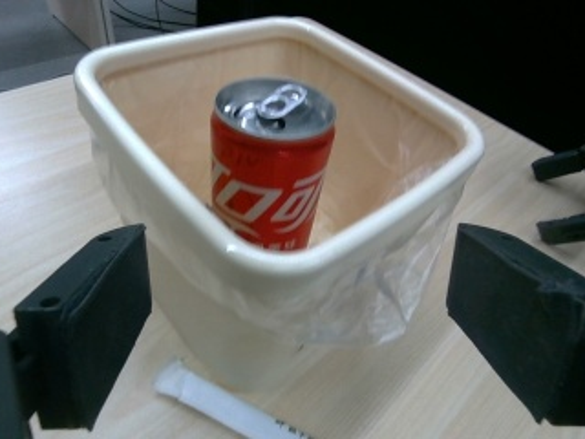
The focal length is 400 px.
Depth reading at the bin located at (x=158, y=207)? [inches] Roughly is fine. Answer: 6 in.
How far into the scene is the red can located at (x=271, y=165), counting from the camera? [inches] Roughly is fine. Answer: 7 in.
Answer this for the image: point (x=315, y=258) closer to the camera than point (x=59, y=132)? Answer: Yes.
What's the z-distance of point (x=163, y=22) from the camera? [inches] Roughly is fine. Answer: 75 in.
